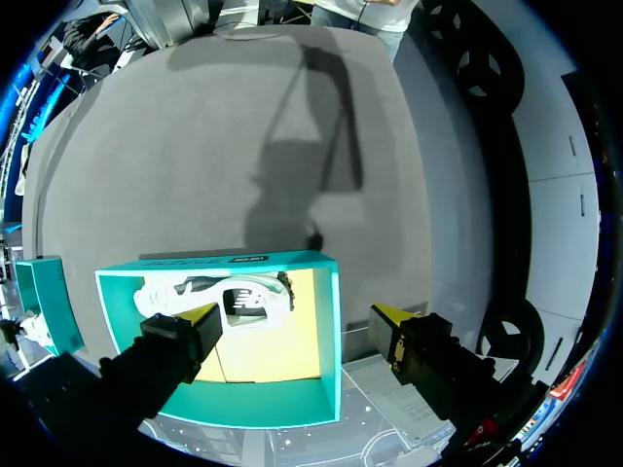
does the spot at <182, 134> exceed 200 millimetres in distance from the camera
yes
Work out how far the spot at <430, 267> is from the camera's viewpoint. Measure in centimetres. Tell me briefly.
The spot at <430, 267> lies at roughly 41.3 centimetres from the camera.
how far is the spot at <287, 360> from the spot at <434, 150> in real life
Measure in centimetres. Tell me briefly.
The 3D distance between the spot at <434, 150> and the spot at <287, 360> comes to 157.2 centimetres.
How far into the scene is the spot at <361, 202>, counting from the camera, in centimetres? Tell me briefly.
The spot at <361, 202> lies at roughly 38.6 centimetres from the camera.
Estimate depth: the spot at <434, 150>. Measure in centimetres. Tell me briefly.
The range from the camera to the spot at <434, 150> is 121.3 centimetres.
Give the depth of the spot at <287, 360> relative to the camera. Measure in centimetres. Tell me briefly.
From the viewpoint of this photo, the spot at <287, 360> is 36.5 centimetres away.
